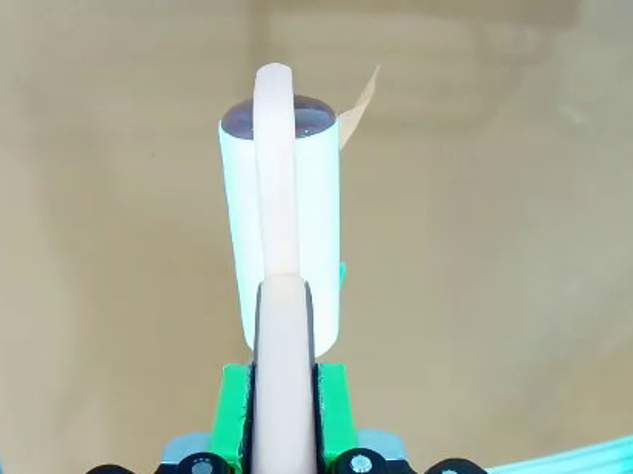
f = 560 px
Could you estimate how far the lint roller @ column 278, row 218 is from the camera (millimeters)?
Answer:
approx. 166 mm
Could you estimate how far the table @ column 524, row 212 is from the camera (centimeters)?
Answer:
approx. 50.6 cm
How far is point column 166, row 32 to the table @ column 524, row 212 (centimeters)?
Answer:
approx. 35.8 cm
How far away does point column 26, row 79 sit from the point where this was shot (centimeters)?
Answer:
approx. 40.9 cm
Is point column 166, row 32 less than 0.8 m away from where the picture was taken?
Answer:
yes
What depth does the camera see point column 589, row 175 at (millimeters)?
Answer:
approx. 510 mm
